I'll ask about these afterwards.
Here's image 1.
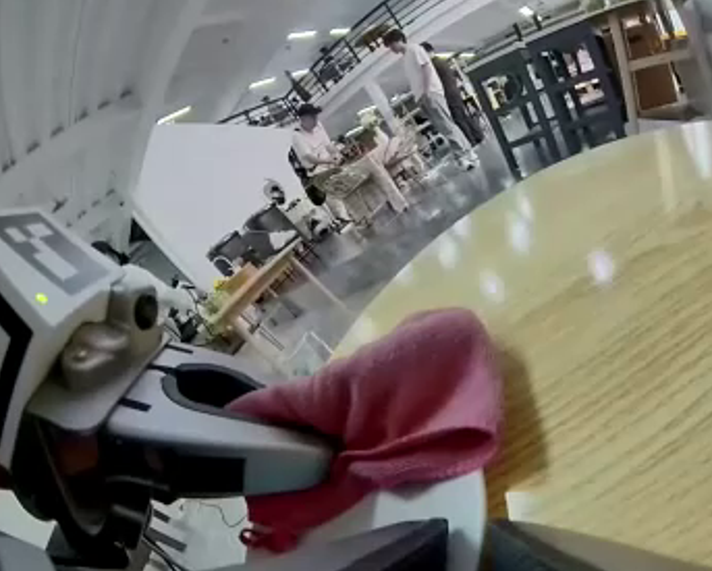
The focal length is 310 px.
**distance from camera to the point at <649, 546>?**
Approx. 0.04 metres.

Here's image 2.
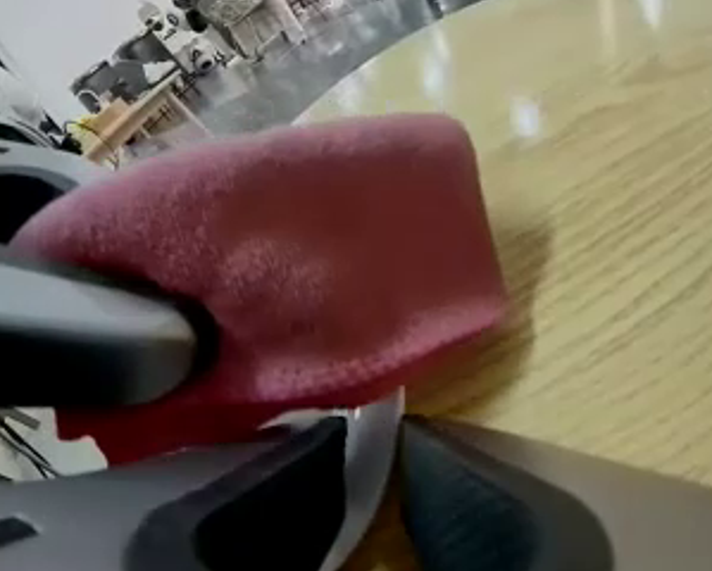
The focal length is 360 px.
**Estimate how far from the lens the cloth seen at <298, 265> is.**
Approx. 0.10 metres.

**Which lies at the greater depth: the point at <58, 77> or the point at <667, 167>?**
The point at <58, 77>.

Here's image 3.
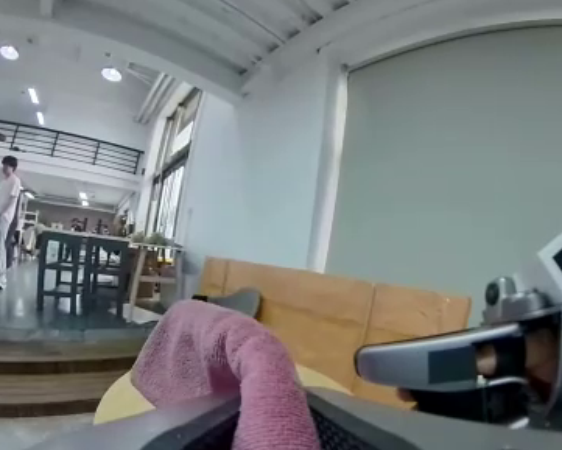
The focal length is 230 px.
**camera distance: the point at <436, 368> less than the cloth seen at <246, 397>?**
No.

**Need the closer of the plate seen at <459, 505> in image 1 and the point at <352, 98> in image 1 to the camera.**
The plate seen at <459, 505> in image 1.

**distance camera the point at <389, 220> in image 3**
Approx. 1.27 metres.

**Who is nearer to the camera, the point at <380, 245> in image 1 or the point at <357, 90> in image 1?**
The point at <380, 245> in image 1.

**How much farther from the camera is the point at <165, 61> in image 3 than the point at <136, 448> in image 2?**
1.74 metres.

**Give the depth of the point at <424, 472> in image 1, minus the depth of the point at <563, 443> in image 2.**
0.03 metres.

